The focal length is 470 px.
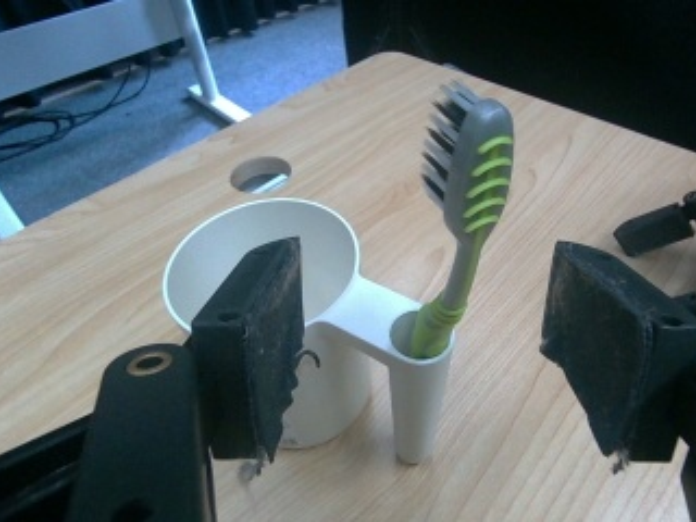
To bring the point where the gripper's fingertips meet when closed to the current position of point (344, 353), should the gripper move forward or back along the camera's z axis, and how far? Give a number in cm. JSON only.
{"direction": "forward", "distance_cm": 7.3}

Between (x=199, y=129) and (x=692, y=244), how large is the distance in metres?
1.614

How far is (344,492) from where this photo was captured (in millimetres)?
215

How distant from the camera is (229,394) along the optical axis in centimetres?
7.4

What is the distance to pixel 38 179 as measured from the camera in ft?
5.006

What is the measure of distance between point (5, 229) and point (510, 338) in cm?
142.8

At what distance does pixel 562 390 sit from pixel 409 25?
1.290 meters

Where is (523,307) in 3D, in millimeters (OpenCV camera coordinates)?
(105, 28, 277)

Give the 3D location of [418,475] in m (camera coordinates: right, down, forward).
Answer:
(0.033, 0.100, 0.217)

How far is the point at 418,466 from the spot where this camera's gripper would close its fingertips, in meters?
0.140

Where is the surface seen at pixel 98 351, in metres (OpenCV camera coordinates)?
(-0.143, 0.052, 0.283)

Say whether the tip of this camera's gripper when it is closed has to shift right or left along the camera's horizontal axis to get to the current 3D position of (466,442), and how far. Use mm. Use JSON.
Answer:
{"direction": "right", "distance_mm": 40}

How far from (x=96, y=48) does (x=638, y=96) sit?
1.477 m

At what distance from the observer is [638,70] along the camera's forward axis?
929 millimetres

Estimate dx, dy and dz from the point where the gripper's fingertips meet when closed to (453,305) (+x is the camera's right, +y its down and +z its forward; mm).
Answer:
(12, 5, 20)

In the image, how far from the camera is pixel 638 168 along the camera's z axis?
1.177 ft

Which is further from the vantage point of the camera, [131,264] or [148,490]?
[131,264]

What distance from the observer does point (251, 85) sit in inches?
72.70

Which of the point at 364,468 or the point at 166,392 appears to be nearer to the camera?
the point at 166,392

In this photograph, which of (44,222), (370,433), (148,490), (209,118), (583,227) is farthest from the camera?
(209,118)

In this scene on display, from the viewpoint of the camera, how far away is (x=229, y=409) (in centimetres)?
7.5

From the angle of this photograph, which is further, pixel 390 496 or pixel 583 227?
pixel 583 227

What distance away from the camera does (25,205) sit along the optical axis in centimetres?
143.7

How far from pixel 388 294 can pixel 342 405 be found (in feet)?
0.241

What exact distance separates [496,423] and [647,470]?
0.228 feet

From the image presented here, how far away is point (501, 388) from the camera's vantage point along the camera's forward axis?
0.242 metres

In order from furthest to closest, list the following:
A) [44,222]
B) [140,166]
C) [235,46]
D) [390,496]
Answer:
[235,46], [140,166], [44,222], [390,496]
